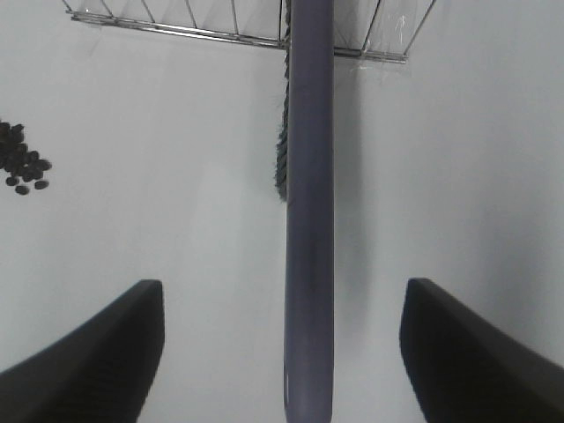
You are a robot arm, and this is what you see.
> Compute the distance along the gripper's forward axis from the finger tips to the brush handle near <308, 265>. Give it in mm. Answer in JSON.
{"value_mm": 114}
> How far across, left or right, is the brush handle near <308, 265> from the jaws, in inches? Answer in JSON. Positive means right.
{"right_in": 0.7}
